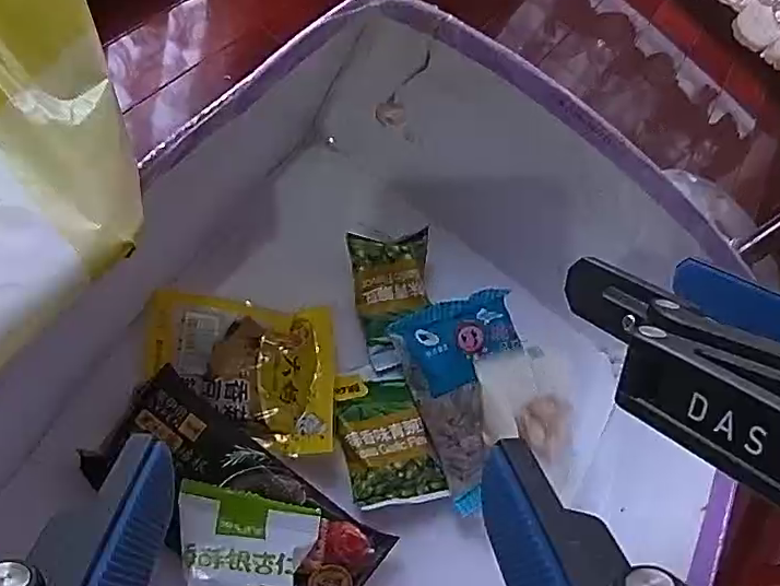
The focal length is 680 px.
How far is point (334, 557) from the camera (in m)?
0.27
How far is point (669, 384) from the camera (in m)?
0.12
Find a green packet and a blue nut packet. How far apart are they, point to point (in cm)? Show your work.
Green packet: at (380, 430), depth ≈ 30.5 cm
Blue nut packet: at (441, 341), depth ≈ 33.3 cm
Difference in the image plane ≈ 5.0 cm
Depth difference = 33.3 - 30.5 = 2.8 cm
Distance = √(difference in the image plane² + depth difference²) = √(5.0² + 2.8²) = 5.7 cm
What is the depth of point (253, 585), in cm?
25.6
